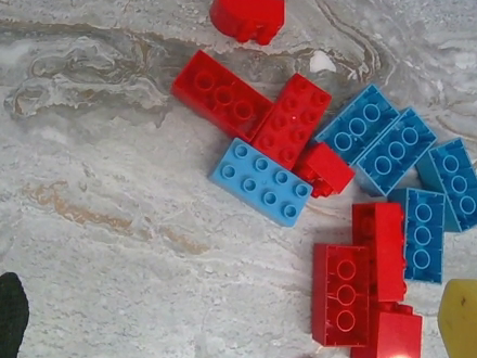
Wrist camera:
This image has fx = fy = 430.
To grasp the blue brick at (244, 171), the gripper must open about 1.3 inches.
The longest side of the blue brick at (244, 171) is approximately 2.5 inches.
The range from the camera to the light blue lego at (447, 171) is 12.2 inches.
